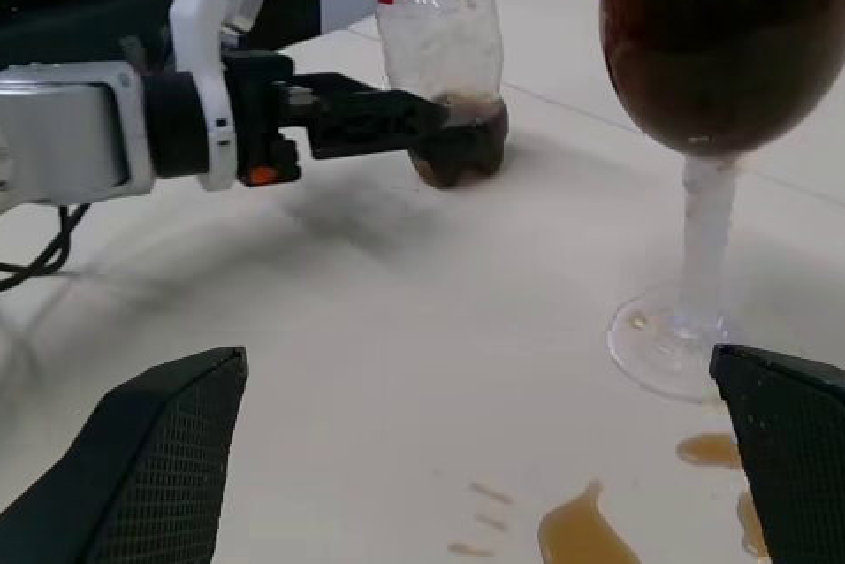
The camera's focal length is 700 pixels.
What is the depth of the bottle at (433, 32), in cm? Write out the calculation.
True span ≈ 6.1 cm
Opposite edges: (383, 43), (497, 20)
Span in the image = √((497 − 383)² + (43 − 20)²) = 116 px
Distance = focal length × true span ÷ span in the image = 700 × 6.1 ÷ 116 = 36.8 cm
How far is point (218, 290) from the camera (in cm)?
35.5
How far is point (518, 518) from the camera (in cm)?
22.2
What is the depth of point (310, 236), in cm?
38.1
